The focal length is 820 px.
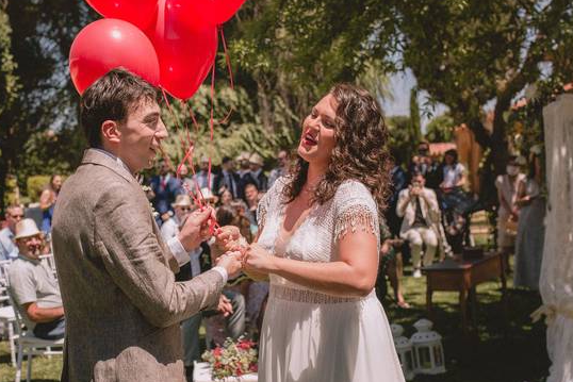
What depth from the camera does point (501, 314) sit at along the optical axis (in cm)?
1011

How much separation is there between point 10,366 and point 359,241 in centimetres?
657

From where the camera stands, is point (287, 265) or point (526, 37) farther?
point (526, 37)

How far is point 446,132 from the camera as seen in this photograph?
115 ft

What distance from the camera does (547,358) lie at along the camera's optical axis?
7850 millimetres

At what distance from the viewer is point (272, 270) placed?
2.80 metres

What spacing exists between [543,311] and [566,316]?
248 millimetres

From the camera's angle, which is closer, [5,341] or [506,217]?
[5,341]

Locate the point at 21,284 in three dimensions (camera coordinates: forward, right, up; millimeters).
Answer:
(6861, -2273, -802)

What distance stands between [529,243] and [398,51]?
5.39 m

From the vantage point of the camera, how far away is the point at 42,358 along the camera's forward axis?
8.76m

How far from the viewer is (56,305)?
7042mm

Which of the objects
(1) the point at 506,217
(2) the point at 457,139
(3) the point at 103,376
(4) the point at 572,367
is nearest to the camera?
(3) the point at 103,376

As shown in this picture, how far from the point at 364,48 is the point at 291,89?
43.1 feet

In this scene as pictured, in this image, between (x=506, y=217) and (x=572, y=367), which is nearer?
(x=572, y=367)

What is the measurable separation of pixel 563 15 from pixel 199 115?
13712 millimetres

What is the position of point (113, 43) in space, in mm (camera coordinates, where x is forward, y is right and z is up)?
(3160, -668, 571)

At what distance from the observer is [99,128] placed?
2522mm

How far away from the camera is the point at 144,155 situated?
2580mm

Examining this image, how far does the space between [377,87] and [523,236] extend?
8178mm

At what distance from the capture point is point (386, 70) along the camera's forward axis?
6997 millimetres

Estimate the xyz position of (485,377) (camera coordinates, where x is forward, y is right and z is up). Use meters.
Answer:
(7.33, 1.74, -1.64)

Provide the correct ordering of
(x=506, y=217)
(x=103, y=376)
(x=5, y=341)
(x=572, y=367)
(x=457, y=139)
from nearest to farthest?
(x=103, y=376) < (x=572, y=367) < (x=5, y=341) < (x=506, y=217) < (x=457, y=139)
